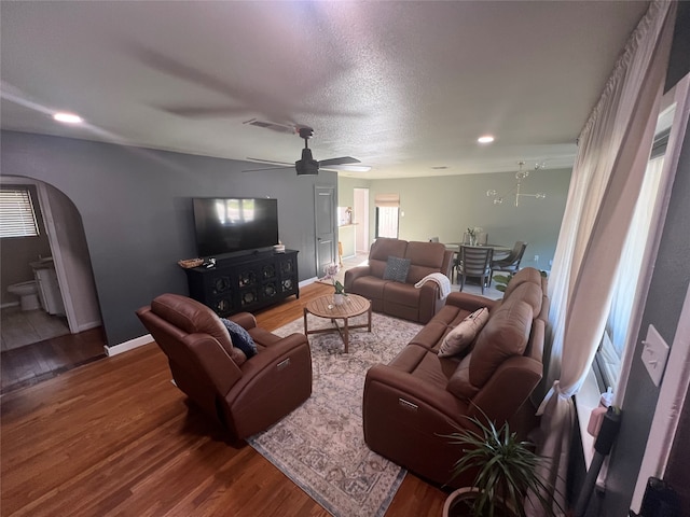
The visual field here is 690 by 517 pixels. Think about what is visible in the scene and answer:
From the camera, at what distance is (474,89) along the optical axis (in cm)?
163

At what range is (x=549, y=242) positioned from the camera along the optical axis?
19.9ft

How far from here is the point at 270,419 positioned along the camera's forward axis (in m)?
2.00

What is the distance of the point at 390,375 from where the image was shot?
169cm

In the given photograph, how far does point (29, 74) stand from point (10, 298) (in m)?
5.07

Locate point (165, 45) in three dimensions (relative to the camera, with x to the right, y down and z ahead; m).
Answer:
(-0.75, -0.89, 1.13)

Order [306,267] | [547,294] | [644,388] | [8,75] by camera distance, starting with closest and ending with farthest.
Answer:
[644,388], [8,75], [547,294], [306,267]

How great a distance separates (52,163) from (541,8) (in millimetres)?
3786

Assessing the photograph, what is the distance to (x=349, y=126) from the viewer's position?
2361 mm

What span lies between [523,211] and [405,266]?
3.90 meters

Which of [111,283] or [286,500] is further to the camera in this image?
[111,283]

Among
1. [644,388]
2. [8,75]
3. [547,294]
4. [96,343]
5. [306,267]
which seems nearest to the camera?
[644,388]

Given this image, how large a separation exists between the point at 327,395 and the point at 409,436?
3.06ft

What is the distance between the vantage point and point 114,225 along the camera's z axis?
3.00 meters

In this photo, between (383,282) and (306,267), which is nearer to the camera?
(383,282)

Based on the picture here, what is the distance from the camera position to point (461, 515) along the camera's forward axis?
129cm

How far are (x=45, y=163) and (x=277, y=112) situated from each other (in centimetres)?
235

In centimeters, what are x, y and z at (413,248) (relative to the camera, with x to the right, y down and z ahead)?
(111, -17, 441)

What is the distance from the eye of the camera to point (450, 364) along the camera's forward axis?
2074mm

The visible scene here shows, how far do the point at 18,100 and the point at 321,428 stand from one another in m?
2.94

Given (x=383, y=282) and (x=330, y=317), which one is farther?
(x=383, y=282)

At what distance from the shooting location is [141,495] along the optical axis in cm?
160

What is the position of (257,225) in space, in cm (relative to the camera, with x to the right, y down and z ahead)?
(-137, -51, 423)
